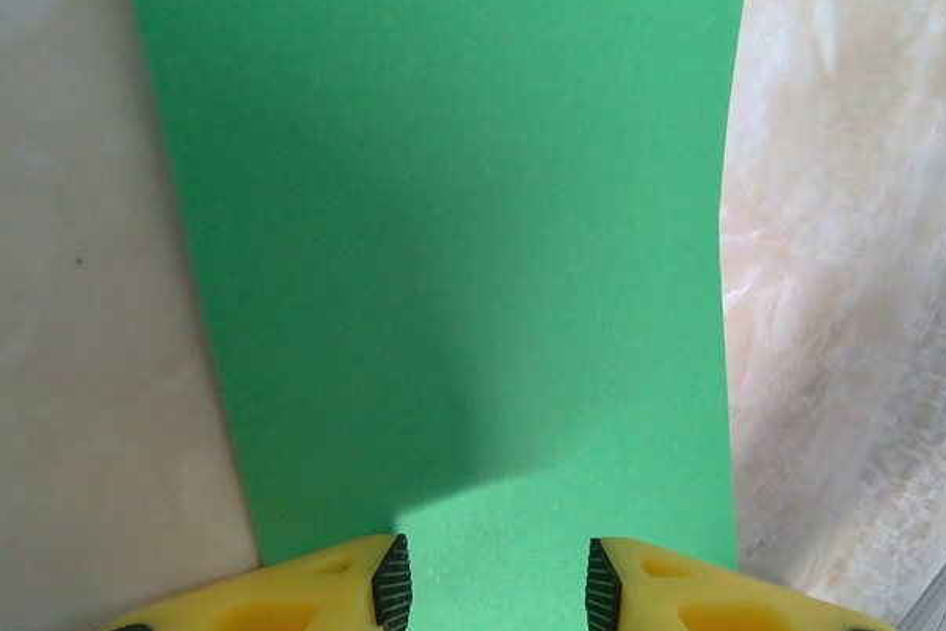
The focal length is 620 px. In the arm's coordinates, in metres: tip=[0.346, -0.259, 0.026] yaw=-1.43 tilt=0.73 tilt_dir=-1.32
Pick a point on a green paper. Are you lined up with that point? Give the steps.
Green paper: at (455, 240)
Spot straight below the gripper: (457, 533)
Gap right in the image ≈ 0.001 m
Gap up in the image ≈ 0.048 m
Image right, in the arm's axes = (cos(yaw), sin(yaw)) = (cos(-1.43), sin(-1.43)) = (0.140, -0.990)
Image up, in the arm's axes = (-sin(yaw), cos(yaw)) = (0.990, 0.140)
Move = gap right * image right + gap up * image up = 0.001 * (0.140, -0.990) + 0.048 * (0.990, 0.140) = (0.048, 0.006) m
Target = tip + move = (0.346, -0.259) + (0.048, 0.006) = (0.394, -0.253) m
Length of the move = sqrt(0.048^2 + 0.006^2) = 0.048 m
Lined up (within 0.02 m)? 0.048 >= 0.02, so no
